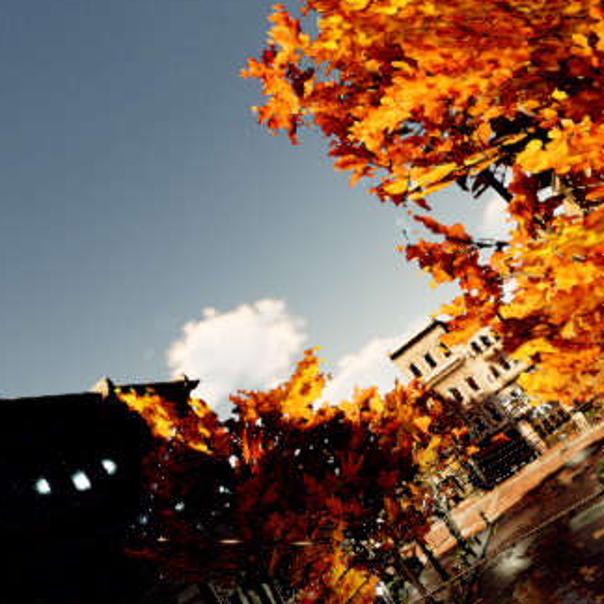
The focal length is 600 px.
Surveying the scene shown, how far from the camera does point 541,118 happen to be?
5.56 meters

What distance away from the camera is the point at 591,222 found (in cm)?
319

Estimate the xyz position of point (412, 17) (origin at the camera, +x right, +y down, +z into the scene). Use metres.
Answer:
(0.74, -1.87, 4.15)

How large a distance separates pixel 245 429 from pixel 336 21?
1258cm

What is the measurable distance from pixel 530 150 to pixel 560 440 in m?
48.8

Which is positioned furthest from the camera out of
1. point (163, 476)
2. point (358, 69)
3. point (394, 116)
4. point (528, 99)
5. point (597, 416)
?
point (597, 416)

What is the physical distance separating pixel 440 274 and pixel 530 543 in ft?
51.4

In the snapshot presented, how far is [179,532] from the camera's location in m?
16.2

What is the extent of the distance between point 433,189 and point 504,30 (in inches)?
373

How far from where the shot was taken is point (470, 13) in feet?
13.3

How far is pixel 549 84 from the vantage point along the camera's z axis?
139 inches

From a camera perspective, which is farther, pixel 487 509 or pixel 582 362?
pixel 487 509

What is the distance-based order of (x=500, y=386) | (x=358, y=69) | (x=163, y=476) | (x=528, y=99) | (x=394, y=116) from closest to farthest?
(x=528, y=99)
(x=394, y=116)
(x=358, y=69)
(x=163, y=476)
(x=500, y=386)

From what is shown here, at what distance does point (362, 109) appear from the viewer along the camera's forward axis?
1220cm

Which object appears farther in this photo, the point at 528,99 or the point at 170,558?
the point at 170,558

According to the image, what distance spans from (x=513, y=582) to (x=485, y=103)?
22018 millimetres

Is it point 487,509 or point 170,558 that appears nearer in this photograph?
point 170,558

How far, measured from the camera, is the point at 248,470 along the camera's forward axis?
53.7 ft

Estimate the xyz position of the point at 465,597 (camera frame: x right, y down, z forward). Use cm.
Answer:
(674, 1228, 2395)

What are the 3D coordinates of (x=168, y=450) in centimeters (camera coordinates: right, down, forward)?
(-367, 413, 1606)

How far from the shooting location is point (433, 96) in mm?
3744

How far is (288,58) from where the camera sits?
51.7ft

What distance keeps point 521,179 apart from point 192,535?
1228cm
